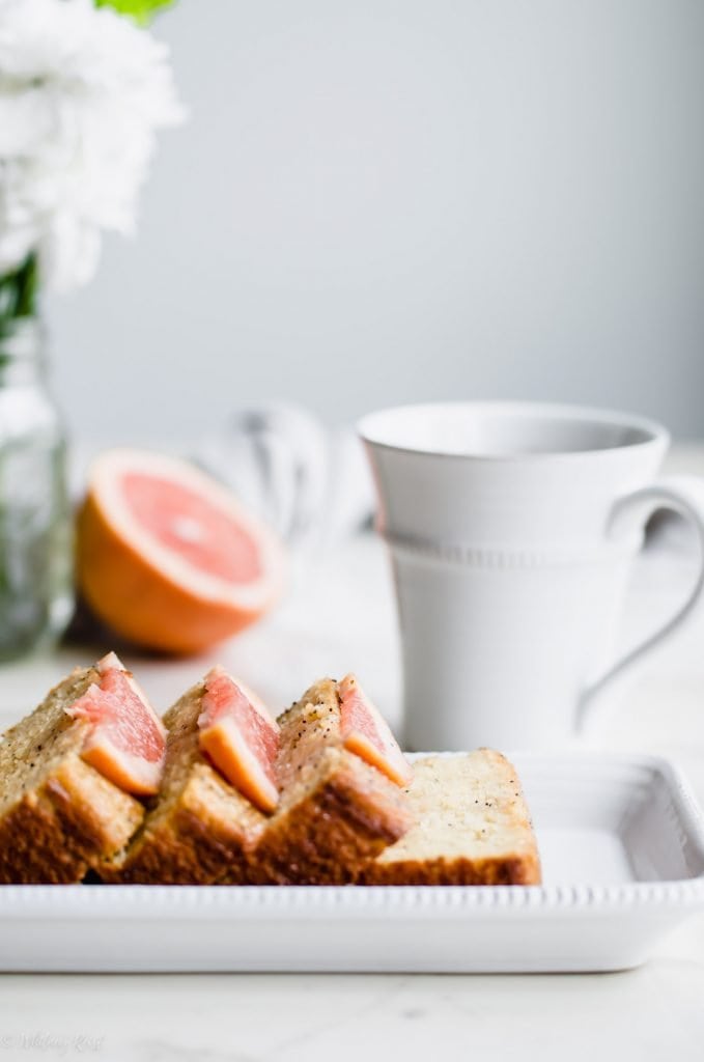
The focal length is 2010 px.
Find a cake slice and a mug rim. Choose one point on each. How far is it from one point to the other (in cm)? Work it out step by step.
Cake slice: pixel (326, 800), depth: about 51.7 cm
Mug rim: pixel (524, 409), depth: about 69.8 cm
Offset in the image plane: about 13.0 cm
Depth offset = 69.8 - 51.7 = 18.1 cm
Straight-line distance = sqrt(offset in the image plane^2 + depth offset^2) = sqrt(13.0^2 + 18.1^2) = 22.3 cm
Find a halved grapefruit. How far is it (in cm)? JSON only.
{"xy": [172, 555], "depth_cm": 76.6}
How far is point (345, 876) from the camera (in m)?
0.522
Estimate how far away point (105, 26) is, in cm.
66.8
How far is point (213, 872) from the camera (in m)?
0.521
